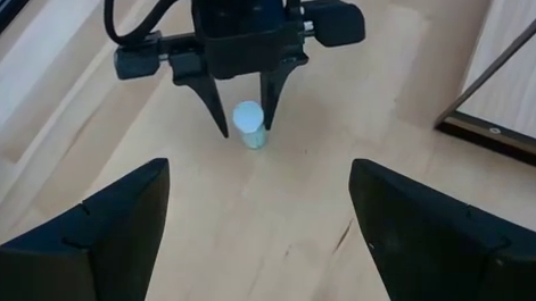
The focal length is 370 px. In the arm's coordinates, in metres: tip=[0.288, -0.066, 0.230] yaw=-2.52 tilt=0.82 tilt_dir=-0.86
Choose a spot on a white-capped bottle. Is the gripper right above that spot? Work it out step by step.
White-capped bottle: at (248, 123)
Going straight down, the gripper lands at: (264, 262)
Error right in the image ≈ -0.008 m
Error up in the image ≈ 0.105 m
Image right, in the arm's axes = (cos(yaw), sin(yaw)) = (cos(-2.52), sin(-2.52)) = (-0.813, -0.582)
Image up, in the arm's axes = (-sin(yaw), cos(yaw)) = (0.582, -0.813)
Move = error right · image right + error up · image up = -0.008 · (-0.813, -0.582) + 0.105 · (0.582, -0.813) = (0.068, -0.081) m
Goal = tip + move = (0.288, -0.066) + (0.068, -0.081) = (0.356, -0.147) m
Distance to move = √(0.068² + (-0.081)²) = 0.106 m
Lined up (within 0.02 m)? 0.106 ≥ 0.02, so no
